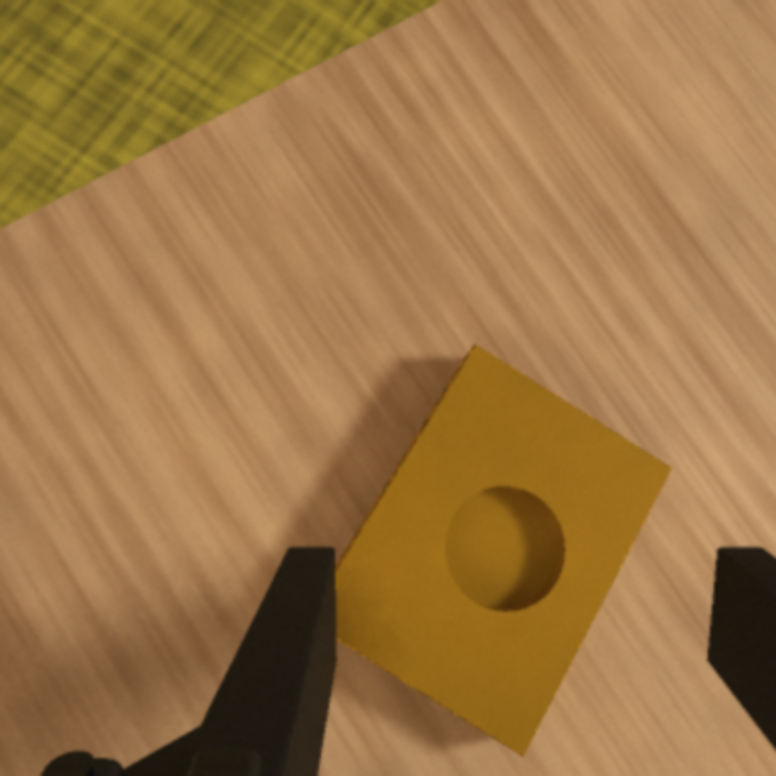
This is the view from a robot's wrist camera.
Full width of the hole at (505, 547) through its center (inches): 1.3
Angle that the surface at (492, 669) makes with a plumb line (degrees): 90
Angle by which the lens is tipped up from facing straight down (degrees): 11
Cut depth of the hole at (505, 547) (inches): 0.3
